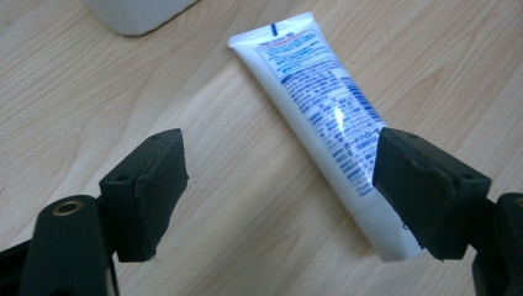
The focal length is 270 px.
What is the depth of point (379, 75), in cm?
17.8
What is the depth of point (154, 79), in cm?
17.1
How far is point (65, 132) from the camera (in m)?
0.16
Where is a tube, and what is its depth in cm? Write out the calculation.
Position in the image: (323, 116)
Opposite edges: (311, 155), (375, 109)
Apparent span = √((375 - 311)² + (155 - 109)²) = 79 px
Real span ≈ 4.1 cm
Distance = focal length × real span / apparent span = 270 × 4.1 / 79 = 14.0 cm
